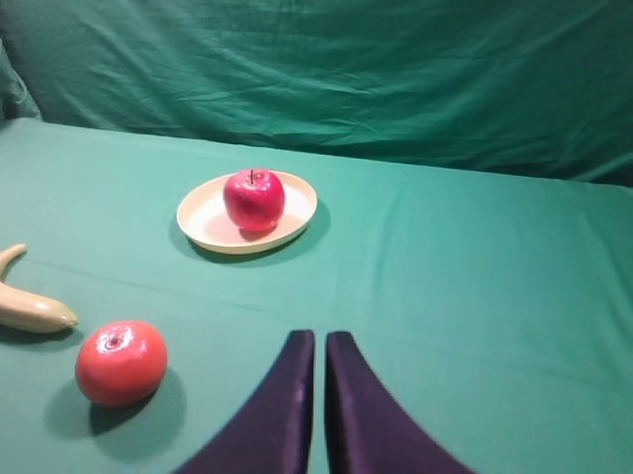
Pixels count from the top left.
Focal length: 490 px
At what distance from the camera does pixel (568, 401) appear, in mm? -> I'd estimate 415 millimeters.
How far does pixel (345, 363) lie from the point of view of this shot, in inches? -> Pixel (345, 363) sits about 3.9 inches away.
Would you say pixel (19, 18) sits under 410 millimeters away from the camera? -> No
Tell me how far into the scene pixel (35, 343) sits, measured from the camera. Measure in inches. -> About 19.8 inches.
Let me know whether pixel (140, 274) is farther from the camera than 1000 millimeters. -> No
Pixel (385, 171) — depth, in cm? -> Roughly 75.0 centimeters.
